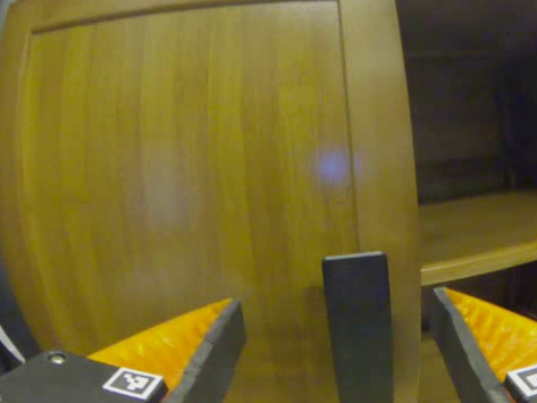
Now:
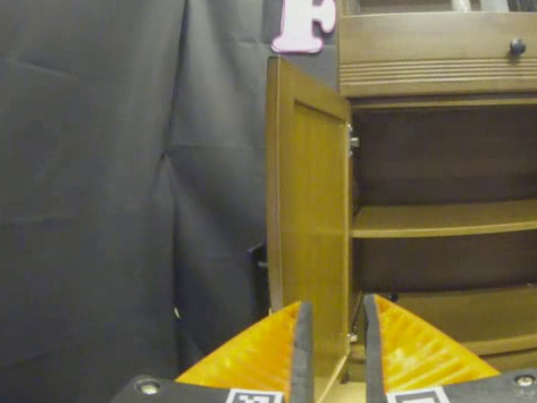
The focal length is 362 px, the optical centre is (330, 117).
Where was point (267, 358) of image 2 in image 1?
on the gripper
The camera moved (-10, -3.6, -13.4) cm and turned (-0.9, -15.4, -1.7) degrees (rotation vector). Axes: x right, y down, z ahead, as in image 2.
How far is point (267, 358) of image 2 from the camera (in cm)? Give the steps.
In image 1: it moves with the camera, so can't triangulate
Estimated depth ≈ 8.6 cm
